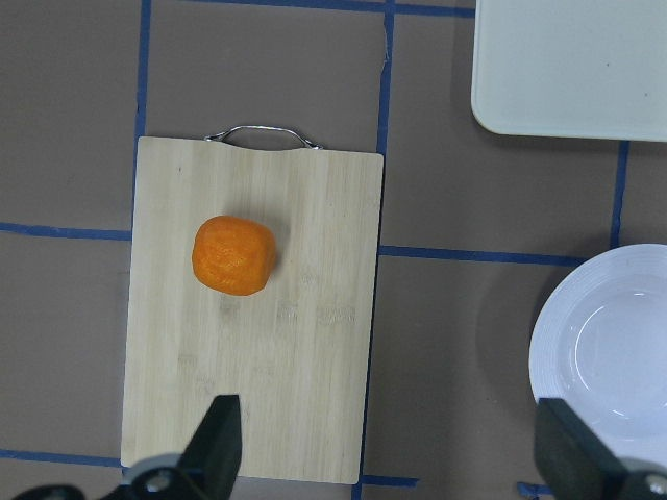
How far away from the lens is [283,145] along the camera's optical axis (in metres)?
0.48

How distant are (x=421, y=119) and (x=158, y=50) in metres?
0.27

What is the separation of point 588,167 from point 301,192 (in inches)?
11.33

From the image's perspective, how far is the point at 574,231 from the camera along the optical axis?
0.49 meters

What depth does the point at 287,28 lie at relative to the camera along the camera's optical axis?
47.8cm

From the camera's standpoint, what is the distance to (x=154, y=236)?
0.48 meters

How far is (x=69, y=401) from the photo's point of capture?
0.50m

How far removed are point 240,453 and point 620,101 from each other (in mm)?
497

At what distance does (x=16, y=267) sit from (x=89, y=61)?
0.724ft

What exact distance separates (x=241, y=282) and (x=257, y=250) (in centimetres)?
3.2

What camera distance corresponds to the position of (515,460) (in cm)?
49.9

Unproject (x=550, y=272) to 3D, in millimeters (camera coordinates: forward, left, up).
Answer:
(490, -218, -21)

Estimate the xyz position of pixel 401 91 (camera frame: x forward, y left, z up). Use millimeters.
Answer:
(480, -65, 160)

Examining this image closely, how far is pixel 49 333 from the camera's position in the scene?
49.5 centimetres

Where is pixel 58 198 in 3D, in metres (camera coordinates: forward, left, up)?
(0.487, 0.280, 0.054)

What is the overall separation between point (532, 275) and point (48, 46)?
1.761ft

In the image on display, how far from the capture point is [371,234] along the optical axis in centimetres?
48.0

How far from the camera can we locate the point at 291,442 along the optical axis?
48.8 cm
